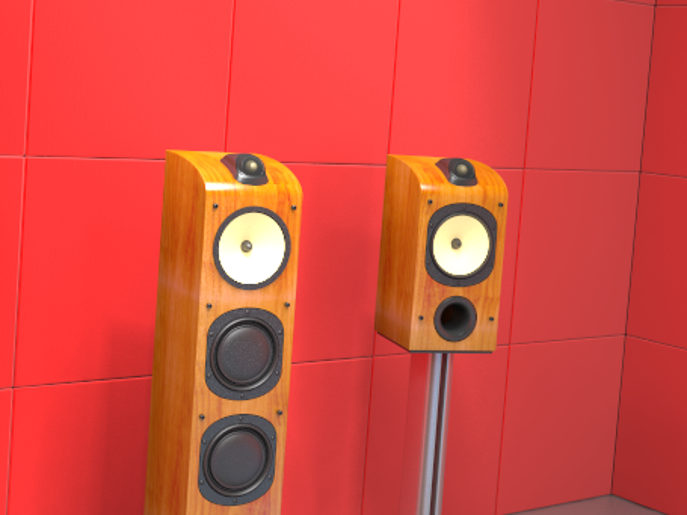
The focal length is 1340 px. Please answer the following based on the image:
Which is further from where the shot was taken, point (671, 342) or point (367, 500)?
point (671, 342)

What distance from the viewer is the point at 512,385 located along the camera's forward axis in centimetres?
384

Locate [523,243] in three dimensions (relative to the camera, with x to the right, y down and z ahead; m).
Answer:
(0.51, -0.04, 3.79)

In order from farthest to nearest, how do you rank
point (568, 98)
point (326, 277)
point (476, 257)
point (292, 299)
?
point (568, 98) > point (326, 277) > point (476, 257) > point (292, 299)

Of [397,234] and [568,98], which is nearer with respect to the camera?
[397,234]

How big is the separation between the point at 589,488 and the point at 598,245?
2.46 feet

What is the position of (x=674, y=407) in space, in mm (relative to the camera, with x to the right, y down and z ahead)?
(975, 439, 3984)

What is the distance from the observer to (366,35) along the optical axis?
3334 millimetres

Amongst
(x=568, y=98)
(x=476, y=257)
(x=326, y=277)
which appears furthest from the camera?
(x=568, y=98)

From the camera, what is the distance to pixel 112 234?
2.98 meters

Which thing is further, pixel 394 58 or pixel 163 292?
pixel 394 58

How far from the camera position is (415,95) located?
3.46m

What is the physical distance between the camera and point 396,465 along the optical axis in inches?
142

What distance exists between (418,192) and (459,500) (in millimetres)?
1247

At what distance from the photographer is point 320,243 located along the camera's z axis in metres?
3.34

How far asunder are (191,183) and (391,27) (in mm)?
1008

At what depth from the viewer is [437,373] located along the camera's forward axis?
116 inches

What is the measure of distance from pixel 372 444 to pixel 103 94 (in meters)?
1.22

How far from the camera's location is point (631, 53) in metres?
3.96

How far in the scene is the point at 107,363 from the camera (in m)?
3.02

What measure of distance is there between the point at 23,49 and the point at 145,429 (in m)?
0.92

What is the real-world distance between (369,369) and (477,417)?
44 cm

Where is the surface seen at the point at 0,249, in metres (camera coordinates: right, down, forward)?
(-0.72, -0.02, 2.82)
